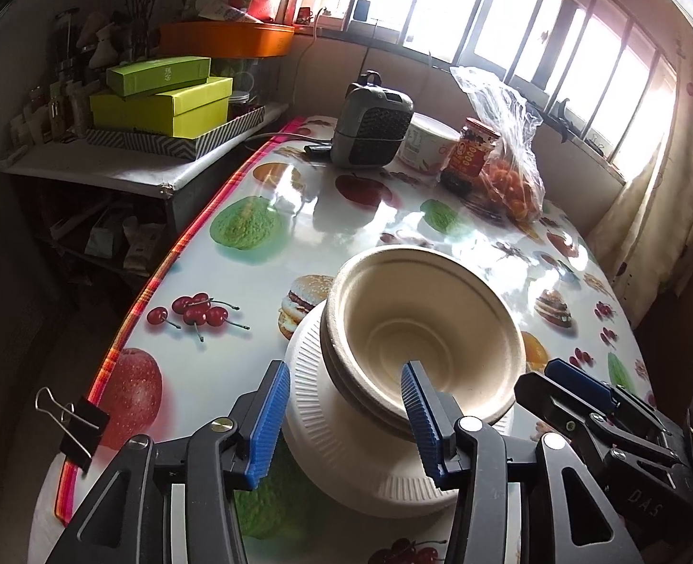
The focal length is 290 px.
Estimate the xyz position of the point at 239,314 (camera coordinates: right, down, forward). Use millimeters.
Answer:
(-85, 25, 222)

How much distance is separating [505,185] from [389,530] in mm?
548

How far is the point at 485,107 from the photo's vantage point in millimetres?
438

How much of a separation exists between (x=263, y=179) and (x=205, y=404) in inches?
11.25

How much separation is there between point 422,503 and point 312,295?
7.25 inches

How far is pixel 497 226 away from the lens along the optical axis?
44.4 cm

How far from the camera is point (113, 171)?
1.061 feet

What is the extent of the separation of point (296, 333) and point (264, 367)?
37 mm

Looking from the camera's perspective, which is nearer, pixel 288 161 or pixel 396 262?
pixel 396 262

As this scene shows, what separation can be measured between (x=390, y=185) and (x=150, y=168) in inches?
14.42

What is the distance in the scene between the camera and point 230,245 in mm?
267

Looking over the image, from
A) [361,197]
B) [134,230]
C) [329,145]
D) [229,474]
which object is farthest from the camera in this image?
[134,230]

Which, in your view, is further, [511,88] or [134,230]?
[134,230]

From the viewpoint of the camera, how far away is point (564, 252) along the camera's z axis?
476 mm

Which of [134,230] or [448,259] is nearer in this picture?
[448,259]

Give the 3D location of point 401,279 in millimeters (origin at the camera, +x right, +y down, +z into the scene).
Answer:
(39, -2, 205)

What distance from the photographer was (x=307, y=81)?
608 millimetres

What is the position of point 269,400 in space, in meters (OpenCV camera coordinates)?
(-0.026, 0.040, 0.092)

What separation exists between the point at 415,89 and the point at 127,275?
79.3cm

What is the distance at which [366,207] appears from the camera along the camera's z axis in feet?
1.21

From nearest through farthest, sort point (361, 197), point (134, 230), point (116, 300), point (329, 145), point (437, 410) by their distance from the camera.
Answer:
1. point (437, 410)
2. point (361, 197)
3. point (329, 145)
4. point (134, 230)
5. point (116, 300)

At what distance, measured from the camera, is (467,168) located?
444 mm

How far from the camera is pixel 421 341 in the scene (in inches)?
8.15
